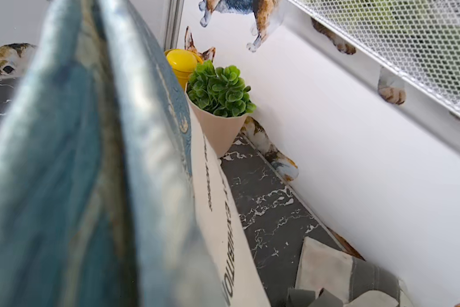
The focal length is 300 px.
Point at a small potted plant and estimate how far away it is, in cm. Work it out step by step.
Location: (217, 90)
Endpoints: (200, 64), (239, 131)
Apparent size = sqrt((239 - 200)^2 + (131 - 64)^2) = 78 px
Actual size: about 14.4 cm
Depth = focal length * actual size / apparent size = 300 * 14.4 / 78 = 55.4 cm
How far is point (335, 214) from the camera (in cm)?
60.3
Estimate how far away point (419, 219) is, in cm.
48.0
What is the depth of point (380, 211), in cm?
52.7
